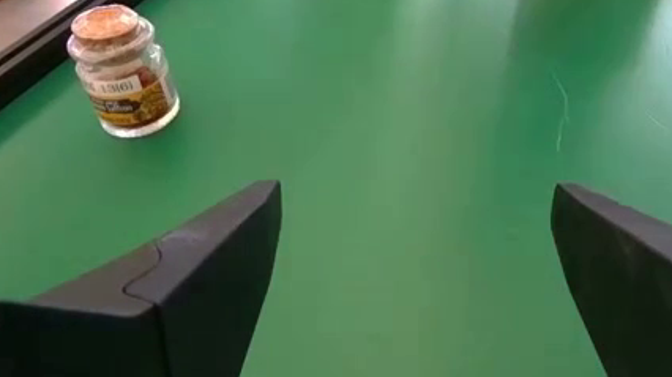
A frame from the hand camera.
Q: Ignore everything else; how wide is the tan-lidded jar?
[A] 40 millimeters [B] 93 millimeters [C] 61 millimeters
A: A
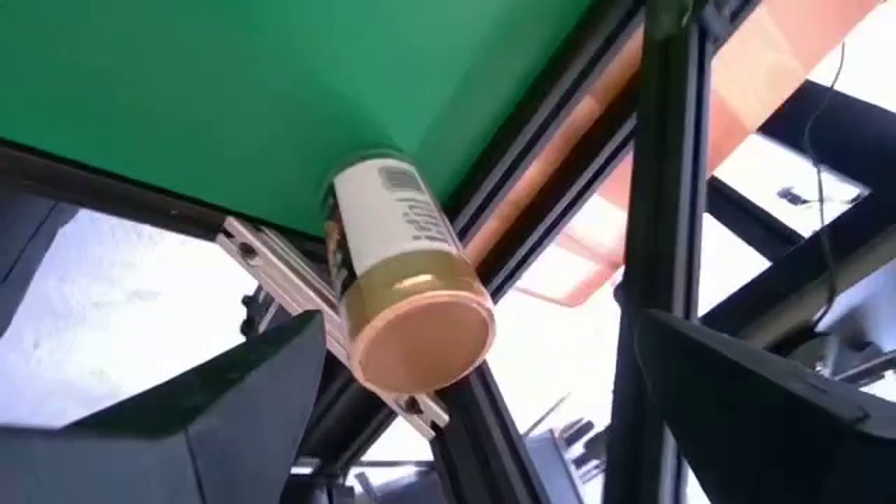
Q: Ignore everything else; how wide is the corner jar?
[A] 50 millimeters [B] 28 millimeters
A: A
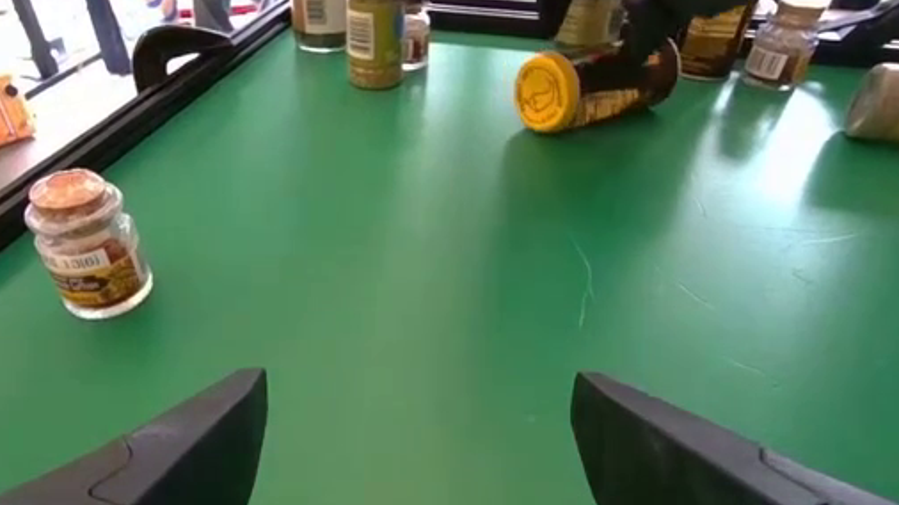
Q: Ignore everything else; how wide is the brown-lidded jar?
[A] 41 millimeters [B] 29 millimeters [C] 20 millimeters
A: A
